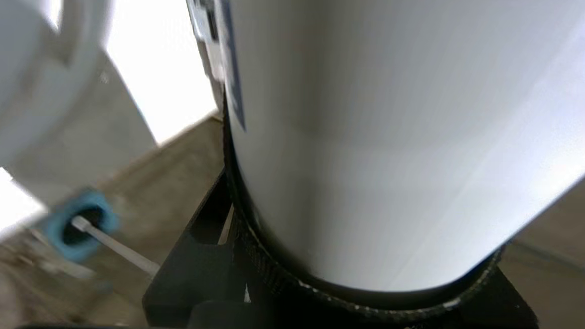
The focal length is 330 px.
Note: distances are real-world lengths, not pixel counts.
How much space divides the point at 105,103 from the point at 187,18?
4.10 inches

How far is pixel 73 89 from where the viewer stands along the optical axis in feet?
0.81

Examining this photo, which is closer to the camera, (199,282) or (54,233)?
(199,282)

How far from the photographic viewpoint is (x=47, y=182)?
0.25 m

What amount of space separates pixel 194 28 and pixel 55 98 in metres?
0.13

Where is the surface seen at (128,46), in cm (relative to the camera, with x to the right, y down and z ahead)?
(-13.1, -9.4, 26.0)

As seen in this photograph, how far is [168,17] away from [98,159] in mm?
134

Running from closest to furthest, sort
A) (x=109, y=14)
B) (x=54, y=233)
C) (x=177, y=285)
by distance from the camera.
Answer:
(x=177, y=285) < (x=109, y=14) < (x=54, y=233)

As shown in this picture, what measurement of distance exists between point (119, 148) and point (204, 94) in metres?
0.10

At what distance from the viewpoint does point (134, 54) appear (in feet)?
0.88

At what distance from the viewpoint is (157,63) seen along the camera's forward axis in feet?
0.94

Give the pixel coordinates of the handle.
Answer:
[113,247]

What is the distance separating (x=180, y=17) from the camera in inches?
11.32

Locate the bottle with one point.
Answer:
(372, 137)

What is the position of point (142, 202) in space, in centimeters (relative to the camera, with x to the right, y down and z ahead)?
(-38.1, 9.6, 82.4)

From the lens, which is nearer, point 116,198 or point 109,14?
point 109,14

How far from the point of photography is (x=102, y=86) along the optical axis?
25.5 centimetres

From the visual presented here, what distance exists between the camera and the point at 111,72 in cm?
25.7

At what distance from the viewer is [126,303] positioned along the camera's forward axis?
52.3 cm
